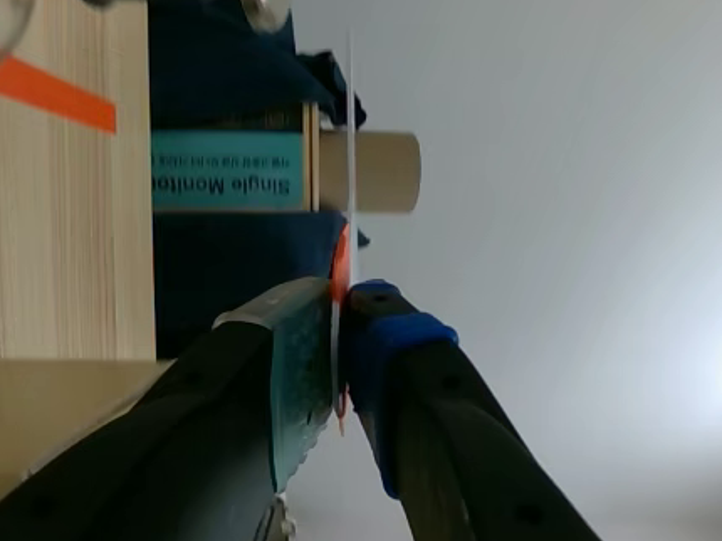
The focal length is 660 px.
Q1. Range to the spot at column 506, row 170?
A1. Approximately 1144 mm

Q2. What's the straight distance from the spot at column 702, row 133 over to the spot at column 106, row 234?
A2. Approximately 983 mm

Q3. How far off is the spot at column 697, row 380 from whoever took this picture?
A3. Approximately 1583 mm

